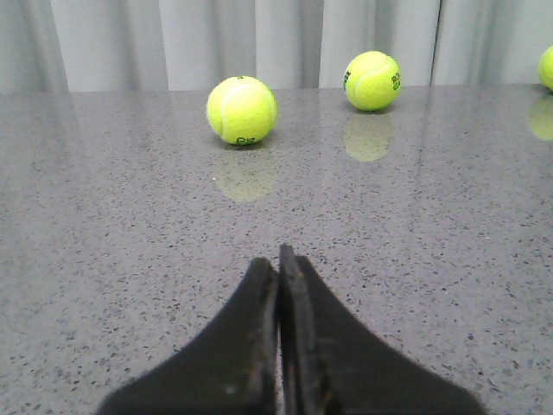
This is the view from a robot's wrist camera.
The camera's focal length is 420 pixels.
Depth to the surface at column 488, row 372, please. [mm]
178
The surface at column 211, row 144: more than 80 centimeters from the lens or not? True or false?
False.
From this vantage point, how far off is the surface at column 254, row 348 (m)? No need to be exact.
0.07
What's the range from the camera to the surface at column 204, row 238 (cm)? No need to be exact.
28
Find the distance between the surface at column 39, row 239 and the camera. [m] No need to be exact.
0.29
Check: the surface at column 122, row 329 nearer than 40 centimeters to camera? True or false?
True.
